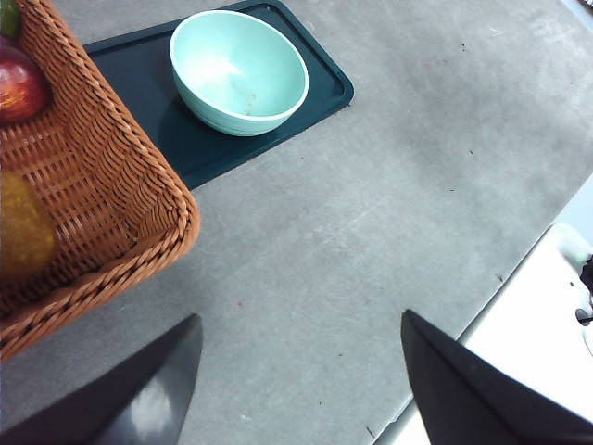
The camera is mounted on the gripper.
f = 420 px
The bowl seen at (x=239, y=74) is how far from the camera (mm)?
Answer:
Somewhere near 424 mm.
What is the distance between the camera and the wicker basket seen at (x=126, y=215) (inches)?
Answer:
Maybe 12.5 in.
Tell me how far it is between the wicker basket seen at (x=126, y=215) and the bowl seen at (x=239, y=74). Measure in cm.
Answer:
Around 19.2 cm, point to point.
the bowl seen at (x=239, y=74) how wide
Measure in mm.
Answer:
Just about 120 mm.
